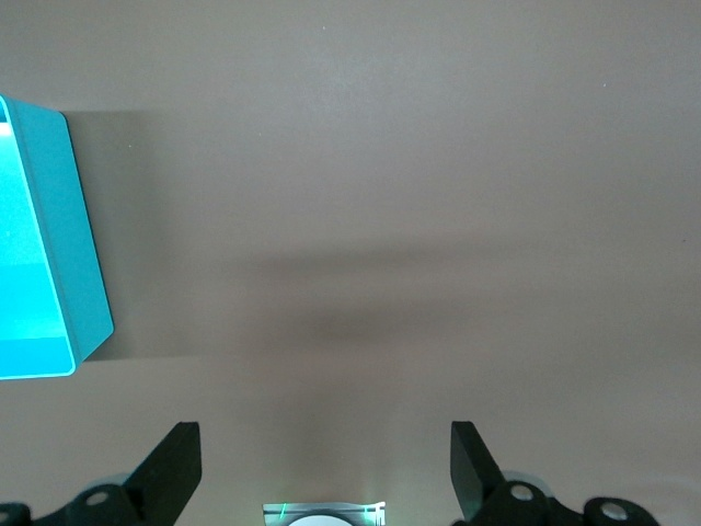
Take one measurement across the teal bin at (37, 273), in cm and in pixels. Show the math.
Physical size ~ 31.8 cm
Opposite edges: (56, 112), (56, 375)
Size in pixels = 375 - 112 = 263 px
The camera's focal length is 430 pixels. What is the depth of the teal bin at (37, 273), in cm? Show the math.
Depth = focal length * physical size / size in pixels = 430 * 31.8 / 263 = 52.0 cm
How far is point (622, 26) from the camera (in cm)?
49.0
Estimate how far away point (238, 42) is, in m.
0.499
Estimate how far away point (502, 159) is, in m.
0.532
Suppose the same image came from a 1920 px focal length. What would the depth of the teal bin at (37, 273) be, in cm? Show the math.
Depth = focal length * physical size / size in pixels = 1920 * 31.8 / 263 = 232.2 cm
